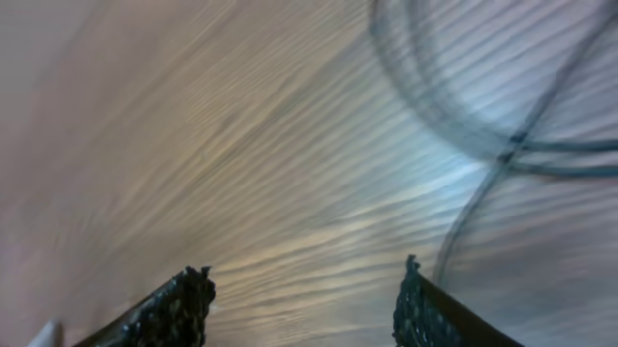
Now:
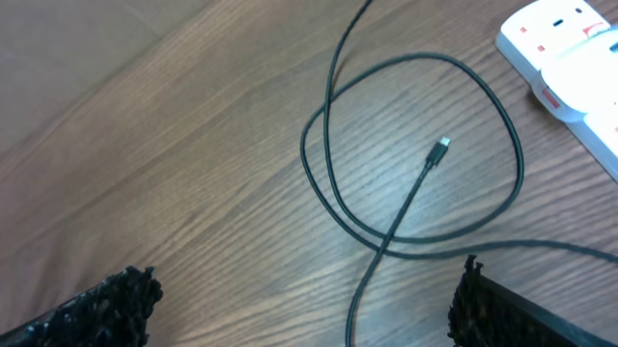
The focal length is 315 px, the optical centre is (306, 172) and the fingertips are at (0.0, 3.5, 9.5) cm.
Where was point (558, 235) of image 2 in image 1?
out of view
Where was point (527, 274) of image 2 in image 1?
out of view
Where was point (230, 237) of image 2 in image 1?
[272, 147]
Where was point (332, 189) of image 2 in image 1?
[420, 72]
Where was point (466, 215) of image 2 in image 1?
out of view
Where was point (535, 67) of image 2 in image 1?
out of view
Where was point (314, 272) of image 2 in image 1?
[386, 196]
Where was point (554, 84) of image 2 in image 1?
out of view
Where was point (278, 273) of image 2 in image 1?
[334, 196]
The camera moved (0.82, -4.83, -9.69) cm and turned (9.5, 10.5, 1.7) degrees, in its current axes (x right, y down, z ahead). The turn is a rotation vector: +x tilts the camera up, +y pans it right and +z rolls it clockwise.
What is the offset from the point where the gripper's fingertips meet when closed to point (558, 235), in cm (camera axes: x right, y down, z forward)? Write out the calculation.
Same point in image 1: out of view, so can't triangulate
Depth by eye ≈ 25.2 cm
Right of the camera ≈ 20.5 cm
Down from the camera ≈ 5.2 cm
From the fingertips = (right, down, depth) - fingertips = (20.5, 5.2, 25.2) - (0.0, 3.5, 9.5) = (20.5, 1.7, 15.7) cm
Between the fingers? no
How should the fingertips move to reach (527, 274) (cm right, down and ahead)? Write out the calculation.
Same point in image 1: out of view, so can't triangulate
Depth by eye ≈ 25.4 cm
Right of the camera ≈ 18.1 cm
Down from the camera ≈ 8.4 cm
From the fingertips = (right, down, depth) - fingertips = (18.1, 8.4, 25.4) - (0.0, 3.5, 9.5) = (18.1, 4.9, 15.9) cm
Between the fingers? no
